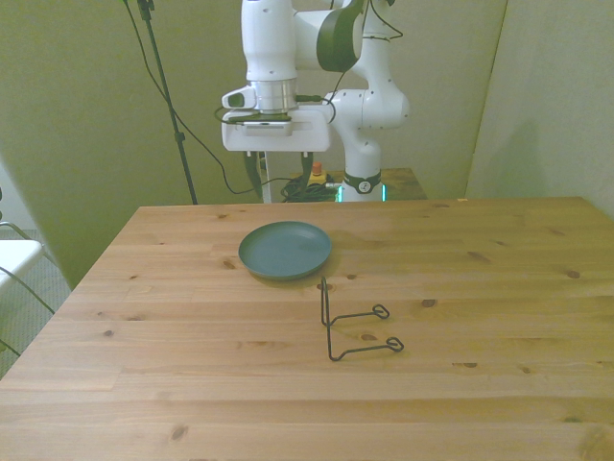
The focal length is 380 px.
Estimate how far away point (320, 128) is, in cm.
66.0
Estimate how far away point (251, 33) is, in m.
0.583
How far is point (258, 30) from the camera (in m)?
0.577
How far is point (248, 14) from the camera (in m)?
0.574
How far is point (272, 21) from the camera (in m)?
0.573
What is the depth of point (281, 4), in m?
0.572
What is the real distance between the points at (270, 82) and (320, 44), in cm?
10.7
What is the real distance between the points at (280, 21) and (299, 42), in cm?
6.8
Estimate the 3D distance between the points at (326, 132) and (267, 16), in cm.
20.1
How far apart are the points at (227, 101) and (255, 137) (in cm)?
7.9
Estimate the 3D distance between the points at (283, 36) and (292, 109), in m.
0.115
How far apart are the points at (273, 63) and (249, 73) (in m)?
0.045
